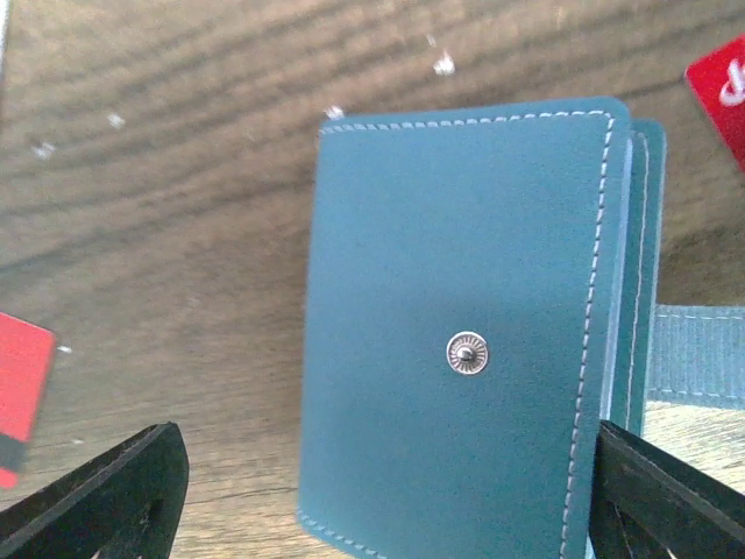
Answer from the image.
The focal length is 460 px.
- Keeping the gripper still, would the red VIP card located at x=27, y=344 need to go left to be in line with it? Reply YES or NO.
- NO
- Would the gripper's fingertips stop short of the red VIP card located at x=27, y=344 on a forward move of 0.022 meters? Reply YES or NO.
- YES
- To be at the strap located at x=696, y=360, must the red VIP card located at x=27, y=344 go farther from the camera or closer to it?
- closer
- The gripper should line up with the strap located at x=696, y=360; which way should it move sideways?
- right
- To move toward the strap located at x=696, y=360, should the gripper go up or down in the image?
- up
